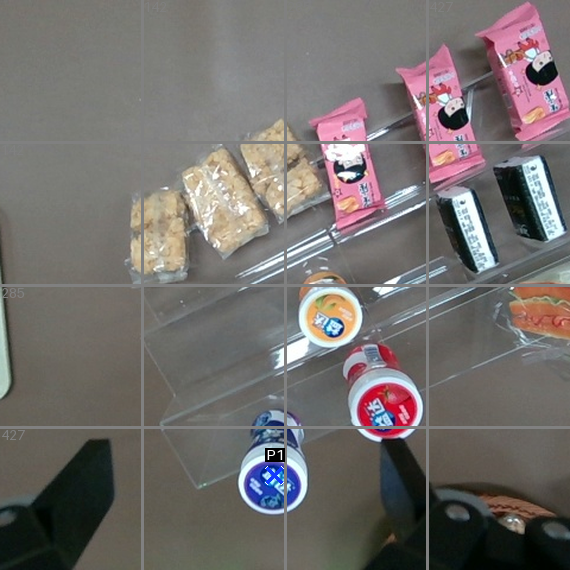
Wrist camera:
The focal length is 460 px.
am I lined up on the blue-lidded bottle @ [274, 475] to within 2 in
no

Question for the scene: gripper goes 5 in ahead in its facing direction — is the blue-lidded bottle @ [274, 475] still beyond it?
yes

